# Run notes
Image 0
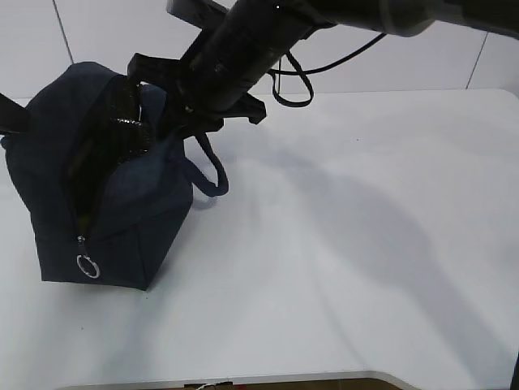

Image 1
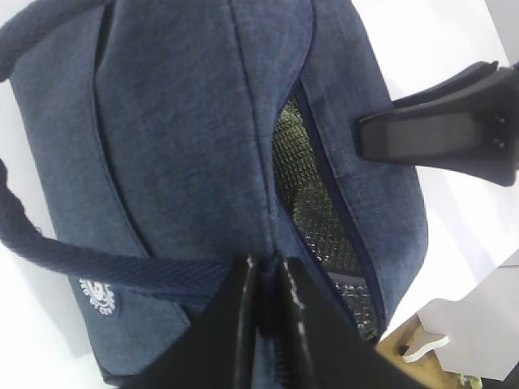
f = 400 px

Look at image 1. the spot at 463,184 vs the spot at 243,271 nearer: the spot at 243,271
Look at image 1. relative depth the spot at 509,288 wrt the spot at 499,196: 12.3 inches
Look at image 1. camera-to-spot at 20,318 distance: 10.0 inches
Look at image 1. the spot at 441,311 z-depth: 40.9 inches
